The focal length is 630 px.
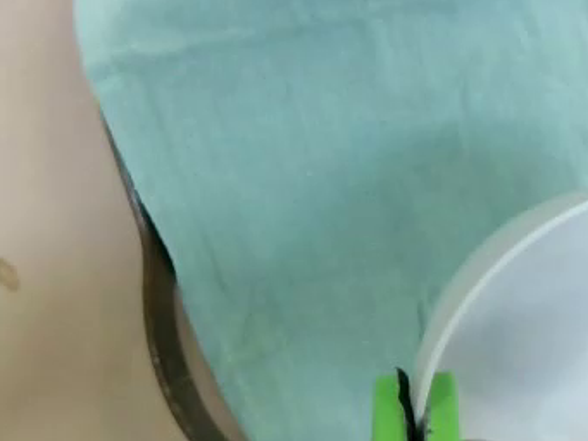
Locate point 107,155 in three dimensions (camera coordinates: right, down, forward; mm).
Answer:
(-72, -24, 232)

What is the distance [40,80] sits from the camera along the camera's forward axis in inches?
8.72

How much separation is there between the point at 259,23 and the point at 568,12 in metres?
0.13

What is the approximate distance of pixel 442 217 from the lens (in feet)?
0.80

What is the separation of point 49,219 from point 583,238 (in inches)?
7.48

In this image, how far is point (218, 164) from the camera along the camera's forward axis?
23.1 centimetres

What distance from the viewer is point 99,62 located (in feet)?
0.71

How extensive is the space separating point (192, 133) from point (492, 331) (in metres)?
0.13

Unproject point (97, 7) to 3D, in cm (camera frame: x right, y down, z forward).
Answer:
(-7.4, -7.7, 21.4)

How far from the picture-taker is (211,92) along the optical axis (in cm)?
22.5

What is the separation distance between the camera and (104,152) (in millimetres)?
232

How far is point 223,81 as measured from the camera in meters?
0.23

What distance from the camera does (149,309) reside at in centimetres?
24.6

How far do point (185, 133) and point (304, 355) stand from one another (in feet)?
0.33

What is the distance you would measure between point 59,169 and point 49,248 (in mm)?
32

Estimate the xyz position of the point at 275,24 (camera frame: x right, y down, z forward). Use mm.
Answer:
(-8, -71, 222)

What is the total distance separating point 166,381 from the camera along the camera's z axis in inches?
9.96

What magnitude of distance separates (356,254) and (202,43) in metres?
0.10
